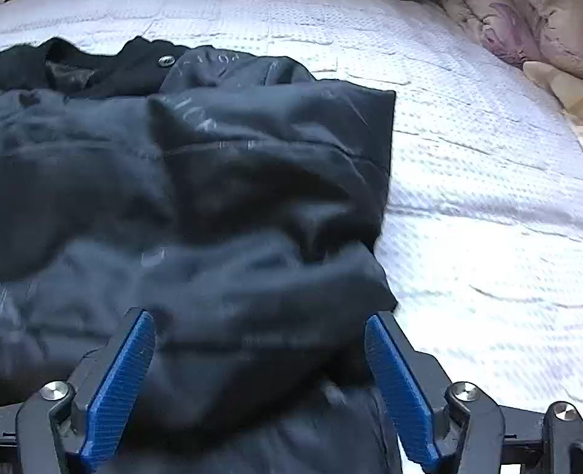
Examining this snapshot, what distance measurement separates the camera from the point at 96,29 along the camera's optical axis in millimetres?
381

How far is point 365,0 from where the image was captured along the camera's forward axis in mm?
517

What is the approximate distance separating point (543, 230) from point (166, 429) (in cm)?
30.2

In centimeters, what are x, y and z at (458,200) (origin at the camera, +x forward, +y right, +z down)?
(26.6, 12.7, -2.6)

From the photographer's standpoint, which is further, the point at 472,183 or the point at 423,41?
the point at 423,41

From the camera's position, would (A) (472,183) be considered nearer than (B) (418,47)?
Yes

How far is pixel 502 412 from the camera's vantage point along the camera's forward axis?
6.7 centimetres

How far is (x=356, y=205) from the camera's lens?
0.593 feet

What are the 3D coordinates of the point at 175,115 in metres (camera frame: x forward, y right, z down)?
(0.177, -0.058, -0.061)

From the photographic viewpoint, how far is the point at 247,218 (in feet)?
0.56

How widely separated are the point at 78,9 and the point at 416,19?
521mm

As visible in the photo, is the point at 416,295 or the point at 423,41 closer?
the point at 416,295

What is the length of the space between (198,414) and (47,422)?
0.258 ft

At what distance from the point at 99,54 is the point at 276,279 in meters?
0.36

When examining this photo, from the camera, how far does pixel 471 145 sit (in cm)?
30.5

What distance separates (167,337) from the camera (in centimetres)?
13.3

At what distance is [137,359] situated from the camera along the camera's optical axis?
9.5 centimetres

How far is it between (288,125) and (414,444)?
0.16 m

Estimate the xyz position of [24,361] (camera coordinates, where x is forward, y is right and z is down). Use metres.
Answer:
(0.112, -0.100, 0.049)

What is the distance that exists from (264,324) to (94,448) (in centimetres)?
8.8

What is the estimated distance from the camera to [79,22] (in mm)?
392

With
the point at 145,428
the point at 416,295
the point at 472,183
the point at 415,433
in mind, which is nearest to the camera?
the point at 415,433

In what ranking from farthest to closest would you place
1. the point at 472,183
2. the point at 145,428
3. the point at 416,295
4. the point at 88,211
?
the point at 472,183 → the point at 416,295 → the point at 88,211 → the point at 145,428
